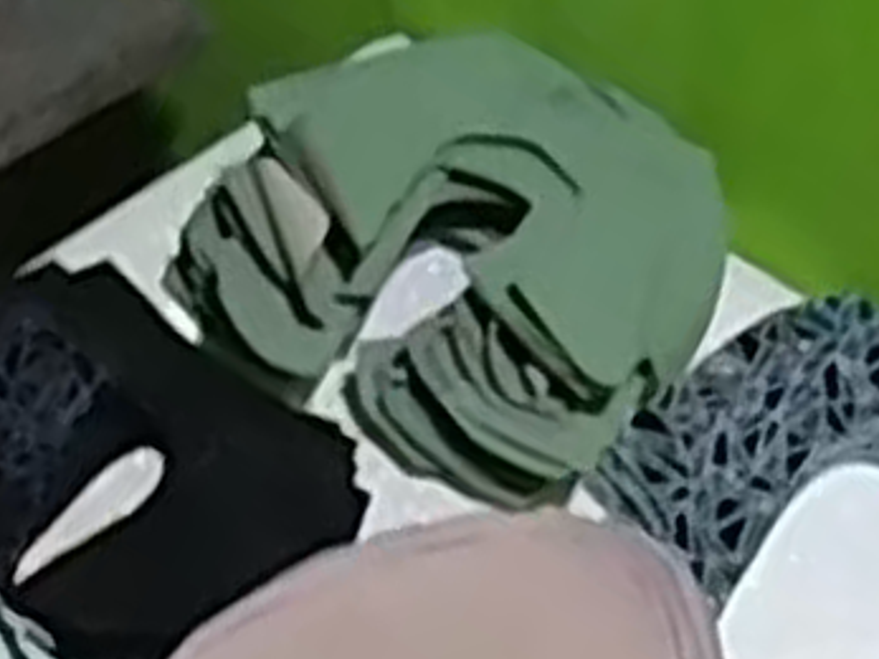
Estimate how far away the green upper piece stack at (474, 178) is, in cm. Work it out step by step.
Edge pixels: (247, 103), (702, 338)
Physical span ~ 19.9 cm
Apparent span = sqrt((702 - 247)**2 + (338 - 103)**2) = 512 px
Focal length ~ 1860 px
Depth = focal length * physical span / apparent span = 1860 * 19.9 / 512 = 72.3 cm
